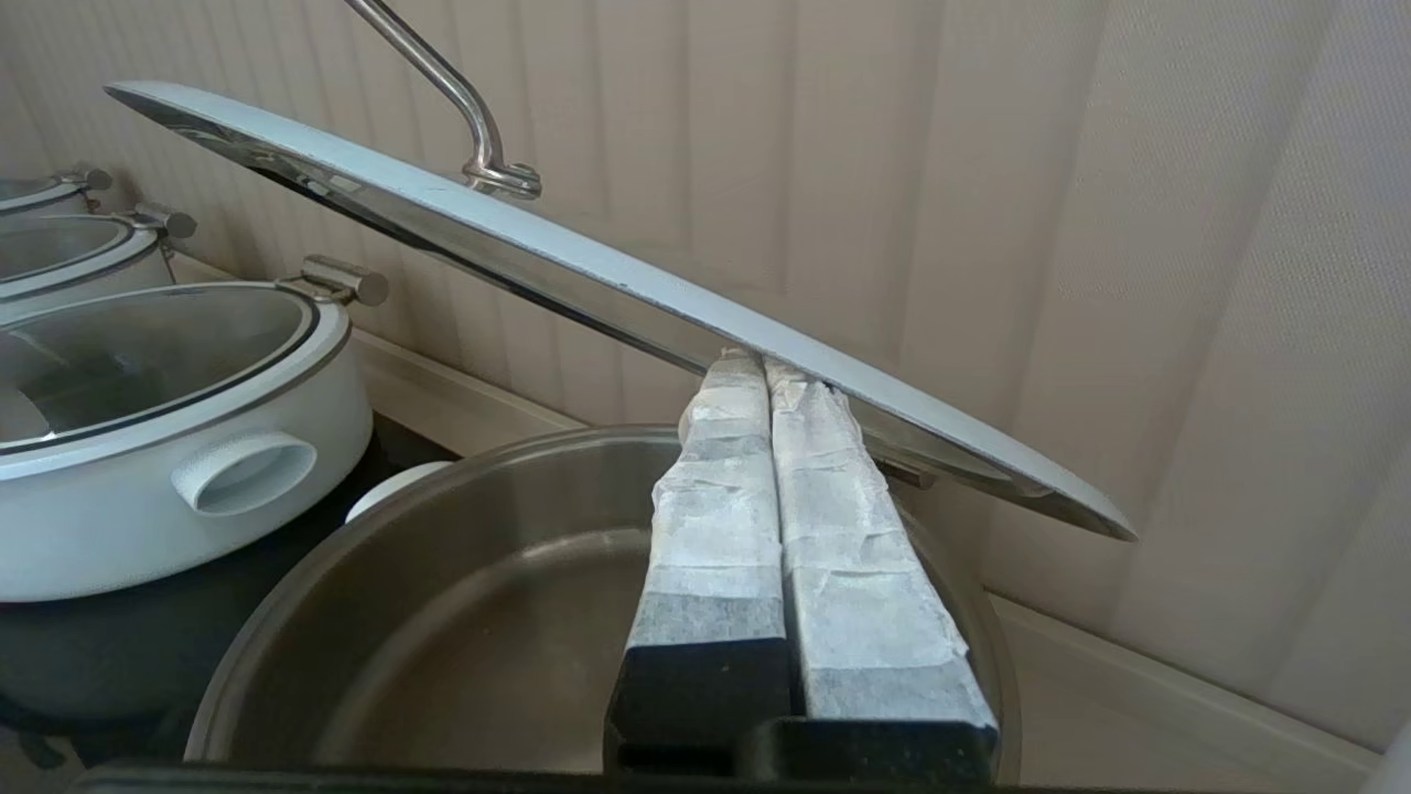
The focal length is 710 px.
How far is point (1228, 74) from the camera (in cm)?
27.0
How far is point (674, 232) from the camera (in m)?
0.459
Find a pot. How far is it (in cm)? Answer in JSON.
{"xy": [189, 415], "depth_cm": 43.7}
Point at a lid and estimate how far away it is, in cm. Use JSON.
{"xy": [110, 360], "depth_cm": 58.3}
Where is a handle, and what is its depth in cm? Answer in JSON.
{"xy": [247, 470], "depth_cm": 46.1}
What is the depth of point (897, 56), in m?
0.337
